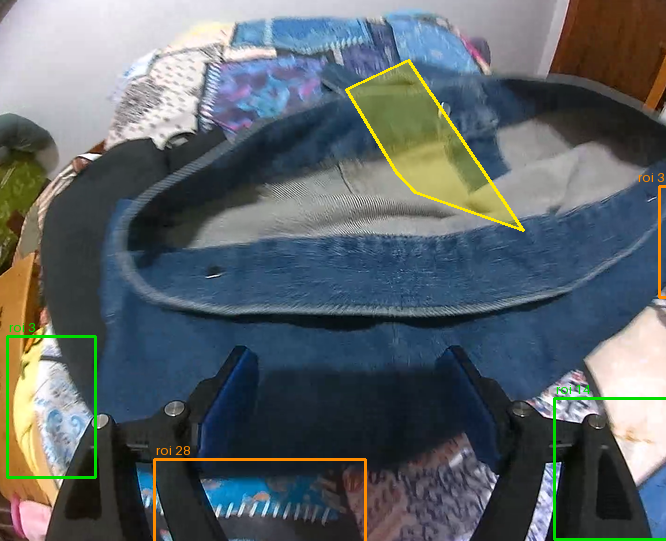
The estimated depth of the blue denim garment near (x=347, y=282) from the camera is 121 mm.
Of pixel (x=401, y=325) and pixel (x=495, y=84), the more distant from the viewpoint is pixel (x=495, y=84).
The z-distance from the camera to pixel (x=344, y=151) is 157 mm.
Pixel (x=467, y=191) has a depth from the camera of 156 mm.
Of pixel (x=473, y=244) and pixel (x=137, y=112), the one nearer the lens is pixel (x=473, y=244).
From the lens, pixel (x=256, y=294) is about 121 mm away.
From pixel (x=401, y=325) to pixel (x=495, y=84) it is 181 mm.
